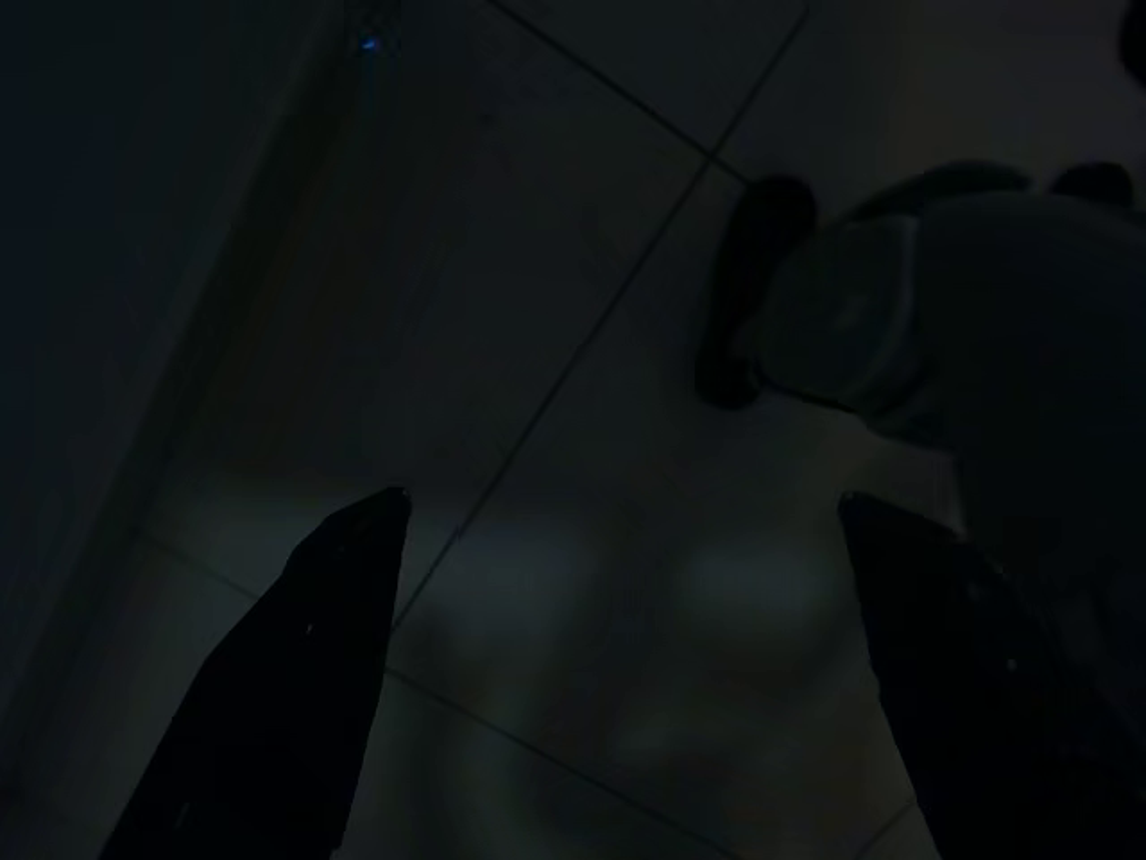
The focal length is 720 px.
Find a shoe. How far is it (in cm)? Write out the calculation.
Location: (774, 219)
Opposite edges: (713, 405), (787, 177)
Size in pixels = sqrt((787 - 713)^2 + (405 - 177)^2) = 240 px
Physical size: about 18.8 cm
Distance from the camera = focal length * physical size / size in pixels = 720 * 18.8 / 240 = 56.4 cm
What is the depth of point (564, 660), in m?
0.653
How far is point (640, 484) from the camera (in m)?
0.613
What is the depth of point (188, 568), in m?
0.615
